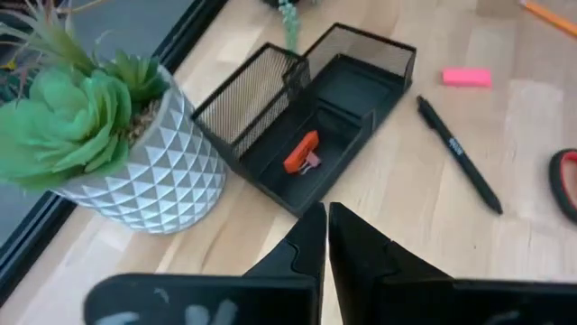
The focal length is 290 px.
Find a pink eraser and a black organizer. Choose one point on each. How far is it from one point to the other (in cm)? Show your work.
Pink eraser: pixel (465, 77), depth ≈ 32.2 cm
Black organizer: pixel (329, 90), depth ≈ 35.1 cm
Gap in the image plane ≈ 14.8 cm
Depth gap = 35.1 - 32.2 = 2.9 cm
Distance = √(gap in the image plane² + depth gap²) = √(14.8² + 2.9²) = 15.1 cm
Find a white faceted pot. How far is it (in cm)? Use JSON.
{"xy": [159, 194], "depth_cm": 24.0}
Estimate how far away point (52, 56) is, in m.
0.21
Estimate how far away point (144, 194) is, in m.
0.23
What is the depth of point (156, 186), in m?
0.23
